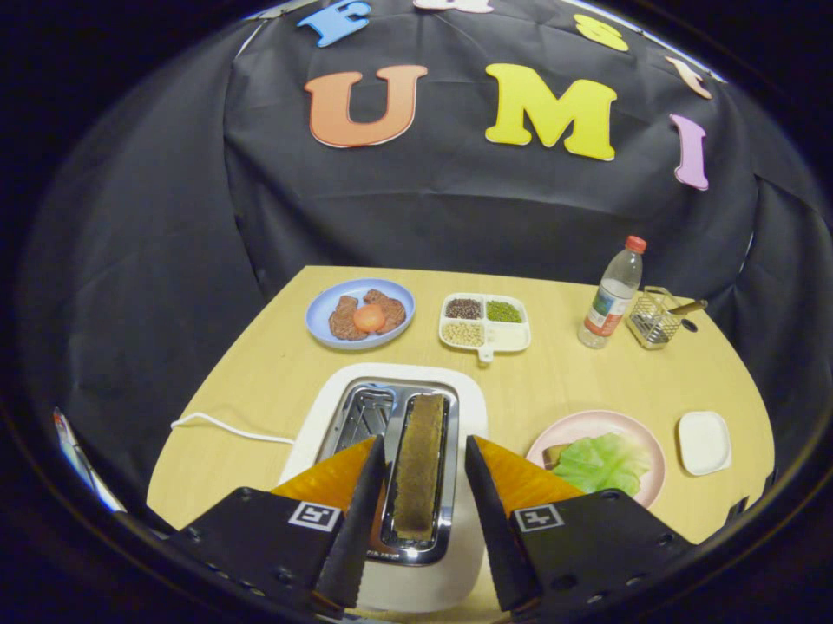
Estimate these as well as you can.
Out of the pink plate near (590,423) and the white tray near (505,334), which one is the farther away? Answer in a sentence.
Answer:
Looking at the pink plate near (590,423) and the white tray near (505,334), the one further back is the white tray.
What's the minimum gripper opening that fits around the white tray near (505,334)? Tell me briefly.
Answer:
Measured across, the white tray near (505,334) comes to 159 millimetres.
